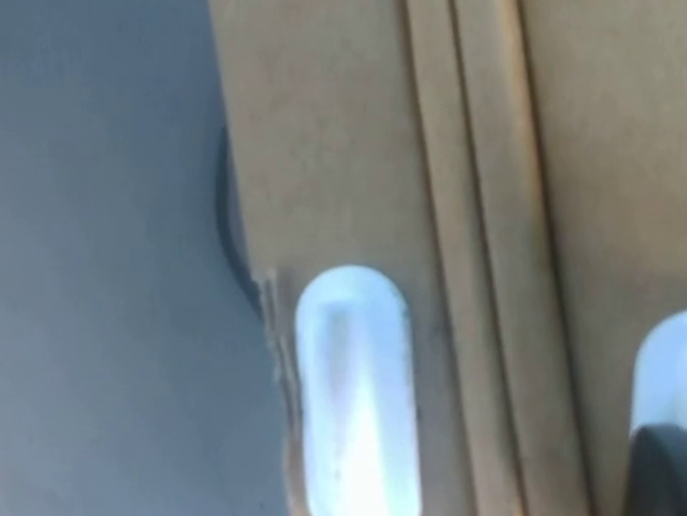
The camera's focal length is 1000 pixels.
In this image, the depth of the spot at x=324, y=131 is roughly 12 centimetres.
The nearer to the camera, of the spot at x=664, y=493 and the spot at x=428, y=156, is the spot at x=664, y=493.
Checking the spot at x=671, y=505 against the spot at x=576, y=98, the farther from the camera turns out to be the spot at x=576, y=98.
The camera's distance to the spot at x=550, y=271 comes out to 12 centimetres.
